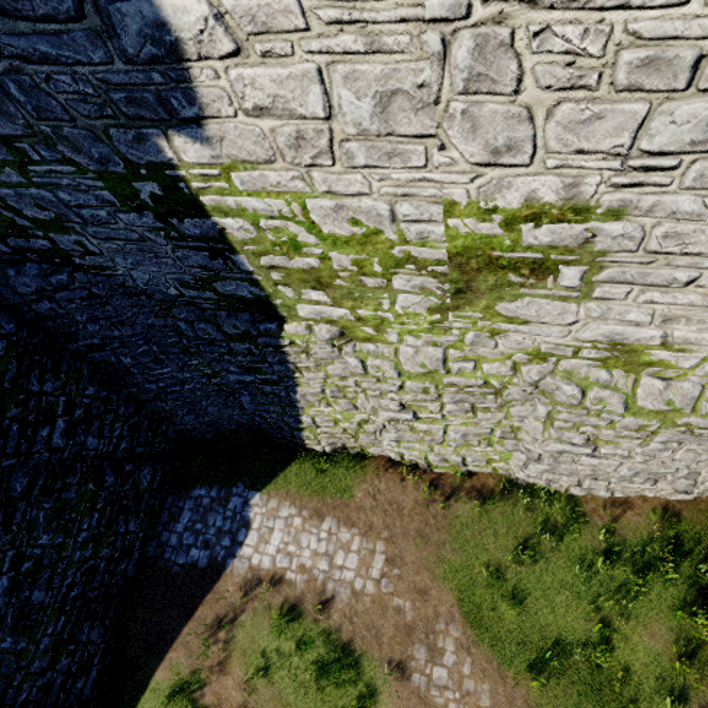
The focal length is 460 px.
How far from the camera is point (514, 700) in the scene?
33.8ft

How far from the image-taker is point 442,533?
1188cm

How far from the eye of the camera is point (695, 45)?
117 inches

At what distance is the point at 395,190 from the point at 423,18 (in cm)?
190

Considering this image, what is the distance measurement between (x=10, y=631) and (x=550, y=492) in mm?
12331

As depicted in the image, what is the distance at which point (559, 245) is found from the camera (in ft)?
17.1

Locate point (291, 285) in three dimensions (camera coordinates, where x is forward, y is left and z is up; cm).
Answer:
(767, 101, 116)

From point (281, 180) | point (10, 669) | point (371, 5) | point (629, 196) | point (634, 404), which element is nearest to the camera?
point (371, 5)

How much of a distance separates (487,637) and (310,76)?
11.7m

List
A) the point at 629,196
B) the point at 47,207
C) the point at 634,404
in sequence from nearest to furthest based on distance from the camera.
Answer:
1. the point at 629,196
2. the point at 47,207
3. the point at 634,404

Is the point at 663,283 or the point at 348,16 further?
the point at 663,283

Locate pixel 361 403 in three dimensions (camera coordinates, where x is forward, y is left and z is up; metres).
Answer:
(10.90, -0.20, -1.08)

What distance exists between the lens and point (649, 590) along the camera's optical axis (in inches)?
410

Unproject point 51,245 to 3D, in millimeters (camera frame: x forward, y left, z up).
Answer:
(8326, 5253, 1943)

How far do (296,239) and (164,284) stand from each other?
11.8 feet

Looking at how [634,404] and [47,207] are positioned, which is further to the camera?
[634,404]

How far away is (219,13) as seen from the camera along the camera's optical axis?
12.0 feet

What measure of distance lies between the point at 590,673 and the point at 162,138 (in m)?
12.7

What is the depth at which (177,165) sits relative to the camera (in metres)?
5.54

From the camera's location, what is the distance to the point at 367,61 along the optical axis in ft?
12.2

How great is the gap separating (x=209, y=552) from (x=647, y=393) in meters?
11.3

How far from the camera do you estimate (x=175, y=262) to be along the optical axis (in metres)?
7.85

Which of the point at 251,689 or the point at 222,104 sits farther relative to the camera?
the point at 251,689
